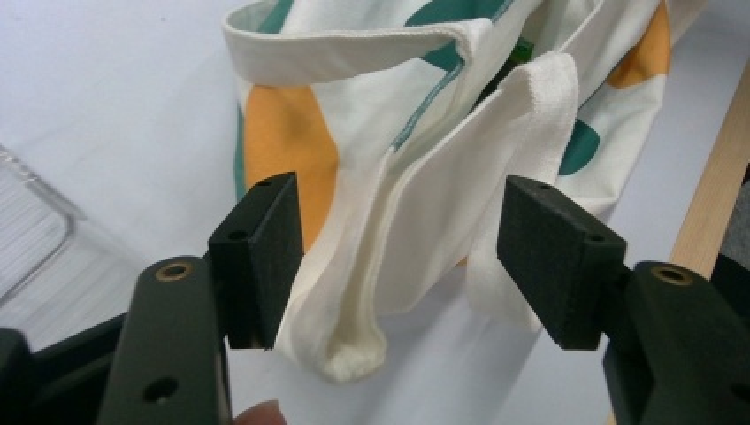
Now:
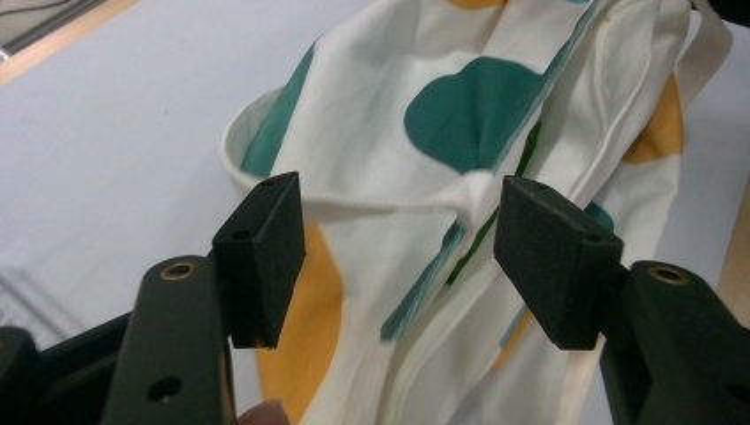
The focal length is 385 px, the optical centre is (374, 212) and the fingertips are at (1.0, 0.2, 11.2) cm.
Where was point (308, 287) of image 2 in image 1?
[305, 149]
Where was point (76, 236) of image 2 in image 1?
[68, 125]
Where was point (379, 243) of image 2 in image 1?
[376, 124]
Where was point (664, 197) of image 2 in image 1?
[648, 112]
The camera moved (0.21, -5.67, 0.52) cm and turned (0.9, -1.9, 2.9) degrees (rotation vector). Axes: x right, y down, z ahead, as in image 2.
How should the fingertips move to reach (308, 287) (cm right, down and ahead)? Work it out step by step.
Same point in image 1: (305, 149)
Lens distortion: small
With the camera's turn undone = (305, 149) rotated by (-0.9, 1.9, -2.9) degrees = (315, 159)
Shift in y = 159 − 287 = -128 px
Pixels from centre = 159 − 212 = -53 px
Depth = (focal length × move down − pixels from centre × move ahead) ÷ shift = (385 × (-5.67) − (-53) × 0.52) ÷ (-128) = (-2182.95 − (-27.56)) ÷ (-128) = -2155.39 ÷ (-128) = 16.8 cm
Right of the camera = (x − centre x) × depth ÷ focal length = (308 − 374) × 16.8 ÷ 385 = -2.9 cm
Down from the camera = (y − centre y) × depth ÷ focal length = (287 − 212) × 16.8 ÷ 385 = 3.3 cm
From the fingertips = (right, down, depth) − fingertips = (-2.9, 3.3, 16.8) − (1.0, 0.2, 11.2) = (-3.9, 3.1, 5.6) cm
If I closed now, would that point be between the fingertips? no
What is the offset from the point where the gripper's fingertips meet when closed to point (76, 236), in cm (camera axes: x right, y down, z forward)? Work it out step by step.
Same point in image 1: (68, 125)
Lens distortion: small
With the camera's turn undone = (68, 125) rotated by (-0.9, 1.9, -2.9) degrees = (85, 148)
Shift in y = 148 − 236 = -88 px
Pixels from centre = 148 − 212 = -64 px
Depth = (focal length × move down − pixels from centre × move ahead) ÷ shift = (385 × (-5.67) − (-64) × 0.52) ÷ (-88) = (-2182.95 − (-33.28)) ÷ (-88) = -2149.67 ÷ (-88) = 24.4 cm
Right of the camera ≈ -19.1 cm
Down from the camera ≈ 1.5 cm
From the fingertips = (right, down, depth) − fingertips = (-19.1, 1.5, 24.4) − (1.0, 0.2, 11.2) = (-20.1, 1.3, 13.2) cm
If I closed now, would that point be between the fingertips? no
